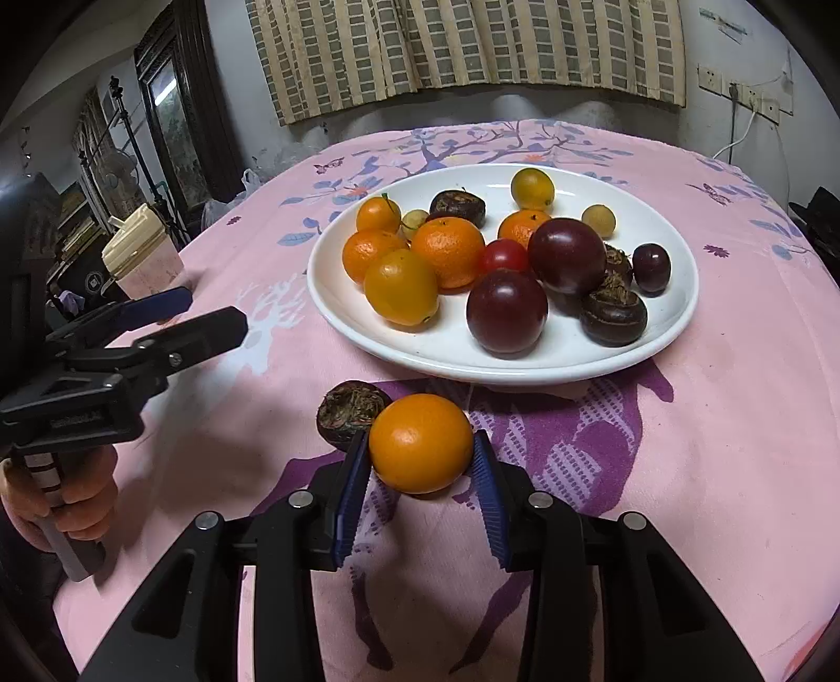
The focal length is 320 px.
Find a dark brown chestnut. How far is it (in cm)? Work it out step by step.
Location: (348, 412)
Opposite edges: (325, 441), (370, 383)
Apparent size = √((370 - 325)² + (441 - 383)²) = 73 px
Physical size ≈ 3.4 cm
Depth = focal length × physical size / apparent size = 320 × 3.4 / 73 = 14.9 cm
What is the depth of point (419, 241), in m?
0.18
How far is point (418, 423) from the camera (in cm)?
10.9
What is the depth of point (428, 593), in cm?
9.6
